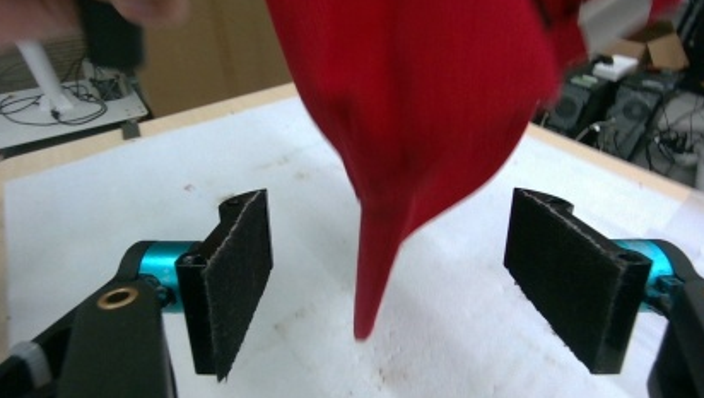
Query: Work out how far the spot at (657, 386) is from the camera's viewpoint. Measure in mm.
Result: 68
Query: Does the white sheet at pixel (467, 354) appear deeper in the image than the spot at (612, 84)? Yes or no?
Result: No.
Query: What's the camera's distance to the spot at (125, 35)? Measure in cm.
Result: 16
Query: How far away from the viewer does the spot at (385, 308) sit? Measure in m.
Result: 0.25
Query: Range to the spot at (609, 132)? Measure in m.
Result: 1.52
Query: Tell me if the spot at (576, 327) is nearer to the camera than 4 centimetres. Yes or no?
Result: No.
